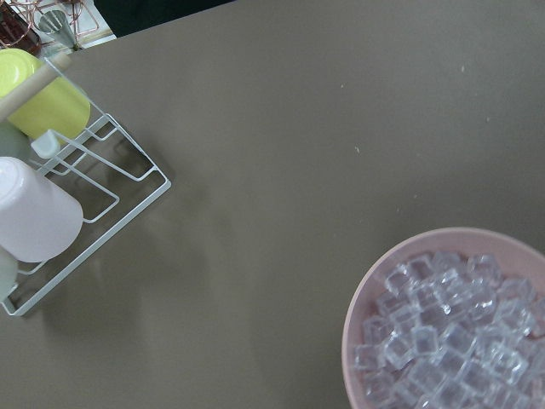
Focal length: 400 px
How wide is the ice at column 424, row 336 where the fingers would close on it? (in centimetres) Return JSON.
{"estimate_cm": 2.0}
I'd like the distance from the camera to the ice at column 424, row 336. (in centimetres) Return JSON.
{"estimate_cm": 34.5}
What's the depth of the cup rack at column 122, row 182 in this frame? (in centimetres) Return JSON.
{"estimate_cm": 48.7}
